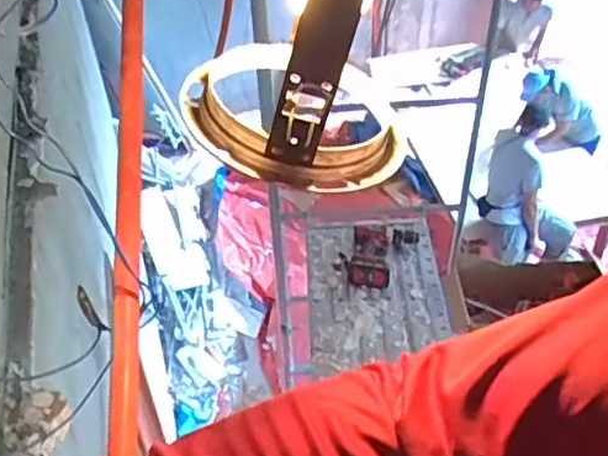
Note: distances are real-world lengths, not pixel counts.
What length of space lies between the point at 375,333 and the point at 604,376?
5.693 ft

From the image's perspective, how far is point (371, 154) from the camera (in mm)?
414

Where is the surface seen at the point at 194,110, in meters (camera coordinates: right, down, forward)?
(-0.067, -0.072, 0.423)

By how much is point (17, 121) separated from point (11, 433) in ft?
3.200

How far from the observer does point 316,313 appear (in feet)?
6.684

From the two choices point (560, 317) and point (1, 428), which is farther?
point (1, 428)

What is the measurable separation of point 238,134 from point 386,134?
9.2 cm

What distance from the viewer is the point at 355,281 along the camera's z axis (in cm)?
212.6

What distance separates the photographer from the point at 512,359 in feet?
1.137

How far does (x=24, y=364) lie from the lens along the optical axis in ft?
4.111

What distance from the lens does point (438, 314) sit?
6.924ft

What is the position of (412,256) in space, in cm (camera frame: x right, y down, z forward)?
(33.9, 9.0, 221.8)

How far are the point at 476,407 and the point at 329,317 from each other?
1.675 meters

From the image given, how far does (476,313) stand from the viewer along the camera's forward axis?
2.510 m

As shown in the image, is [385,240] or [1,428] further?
[385,240]

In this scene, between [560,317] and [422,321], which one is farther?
[422,321]

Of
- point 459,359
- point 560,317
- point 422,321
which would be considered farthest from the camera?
point 422,321

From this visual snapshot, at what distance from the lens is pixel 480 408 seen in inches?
13.71

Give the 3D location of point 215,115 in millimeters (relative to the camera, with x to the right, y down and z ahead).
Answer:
(-52, -66, 407)

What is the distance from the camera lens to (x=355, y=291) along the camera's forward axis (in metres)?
2.120

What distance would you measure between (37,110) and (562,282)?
2.009 meters

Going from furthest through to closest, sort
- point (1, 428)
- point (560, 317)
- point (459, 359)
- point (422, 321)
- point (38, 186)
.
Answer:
point (422, 321) > point (38, 186) > point (1, 428) > point (459, 359) > point (560, 317)

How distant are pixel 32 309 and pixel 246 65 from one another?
105.9 centimetres
